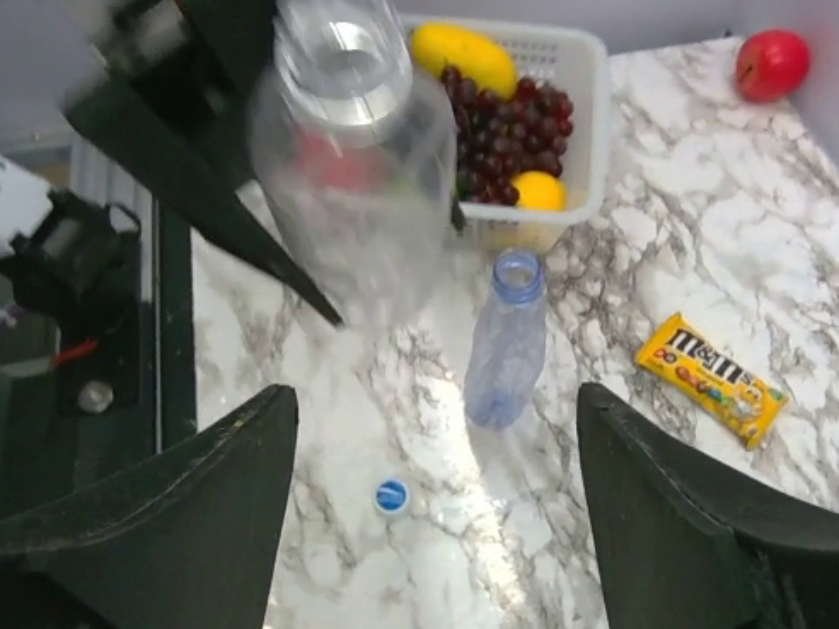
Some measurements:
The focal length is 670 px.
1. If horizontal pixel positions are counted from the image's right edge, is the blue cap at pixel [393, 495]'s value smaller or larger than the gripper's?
Larger
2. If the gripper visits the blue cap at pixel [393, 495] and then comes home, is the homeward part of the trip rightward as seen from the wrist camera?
Yes
